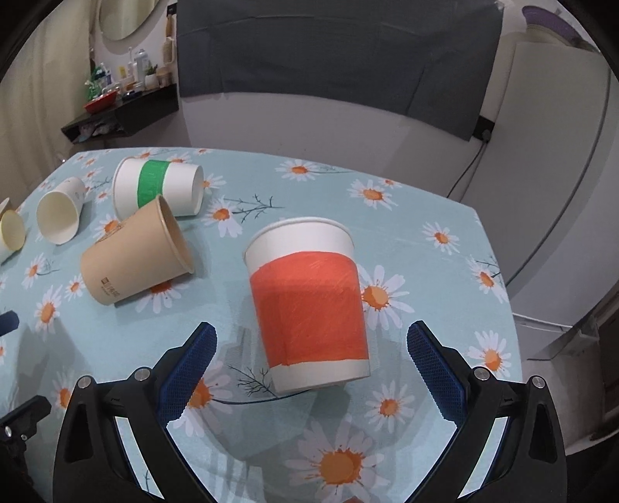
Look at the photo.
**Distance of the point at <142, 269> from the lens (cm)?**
approximately 14 centimetres

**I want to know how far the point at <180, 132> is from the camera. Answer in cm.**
approximately 87 centimetres

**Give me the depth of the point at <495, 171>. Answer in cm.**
approximately 54 centimetres

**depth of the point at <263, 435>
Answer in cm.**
approximately 11 centimetres

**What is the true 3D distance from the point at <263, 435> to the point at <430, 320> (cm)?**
approximately 16 centimetres

